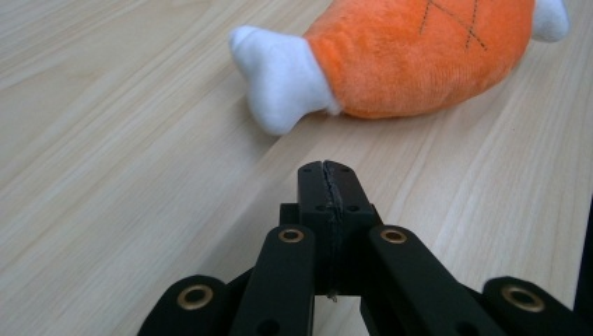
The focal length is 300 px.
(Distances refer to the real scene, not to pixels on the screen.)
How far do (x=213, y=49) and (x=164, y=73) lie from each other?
30mm

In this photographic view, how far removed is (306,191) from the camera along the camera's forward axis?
8.8cm

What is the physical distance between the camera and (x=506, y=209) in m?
0.148

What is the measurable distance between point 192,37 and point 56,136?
0.086 metres

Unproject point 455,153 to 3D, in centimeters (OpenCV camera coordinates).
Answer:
(8.3, -0.8, 15.9)

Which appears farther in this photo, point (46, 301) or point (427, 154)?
point (427, 154)

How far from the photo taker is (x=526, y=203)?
15.1 centimetres

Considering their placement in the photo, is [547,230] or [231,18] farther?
[231,18]

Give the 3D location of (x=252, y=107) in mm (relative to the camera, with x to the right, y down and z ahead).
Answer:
(-19, -26, 129)

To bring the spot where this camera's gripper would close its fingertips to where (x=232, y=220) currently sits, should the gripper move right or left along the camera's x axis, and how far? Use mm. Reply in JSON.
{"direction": "left", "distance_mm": 37}

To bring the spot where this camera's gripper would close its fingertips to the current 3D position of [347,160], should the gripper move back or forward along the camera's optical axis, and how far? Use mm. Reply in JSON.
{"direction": "forward", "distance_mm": 37}

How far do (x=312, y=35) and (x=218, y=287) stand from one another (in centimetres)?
11.2

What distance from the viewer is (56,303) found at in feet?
0.363

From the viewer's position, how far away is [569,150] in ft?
0.552

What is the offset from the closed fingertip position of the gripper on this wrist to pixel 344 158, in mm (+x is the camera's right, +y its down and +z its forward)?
(14, -12, 37)

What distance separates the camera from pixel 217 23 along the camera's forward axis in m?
0.181

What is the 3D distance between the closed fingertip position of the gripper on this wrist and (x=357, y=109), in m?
0.049

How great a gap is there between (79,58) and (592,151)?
0.285 m

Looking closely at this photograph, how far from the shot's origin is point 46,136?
138 millimetres

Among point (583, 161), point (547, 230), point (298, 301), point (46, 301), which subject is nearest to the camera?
point (298, 301)

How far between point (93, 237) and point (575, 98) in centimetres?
27.2

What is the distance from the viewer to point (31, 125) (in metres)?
0.139

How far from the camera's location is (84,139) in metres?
0.139

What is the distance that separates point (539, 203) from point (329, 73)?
0.409 ft

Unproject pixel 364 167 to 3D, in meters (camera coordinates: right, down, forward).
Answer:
(0.033, 0.000, 0.149)

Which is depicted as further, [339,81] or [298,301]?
[339,81]

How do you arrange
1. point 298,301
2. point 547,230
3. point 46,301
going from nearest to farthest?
point 298,301 → point 46,301 → point 547,230
